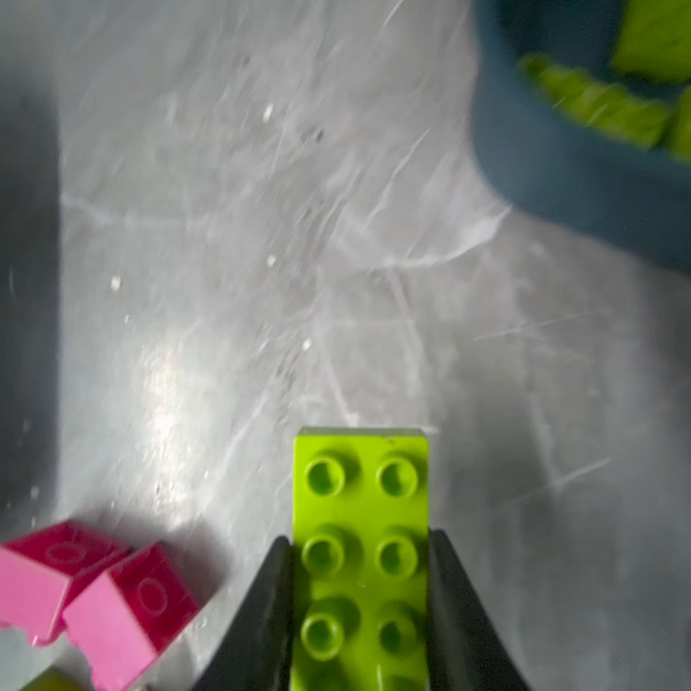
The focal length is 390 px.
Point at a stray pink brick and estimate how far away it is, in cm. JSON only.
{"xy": [128, 615], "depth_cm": 13.1}
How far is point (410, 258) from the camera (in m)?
0.17
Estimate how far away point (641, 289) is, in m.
0.16
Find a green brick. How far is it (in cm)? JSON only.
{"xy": [666, 37], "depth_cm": 16.3}
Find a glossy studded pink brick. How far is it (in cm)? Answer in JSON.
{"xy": [40, 569], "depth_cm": 13.5}
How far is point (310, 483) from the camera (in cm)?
7.8
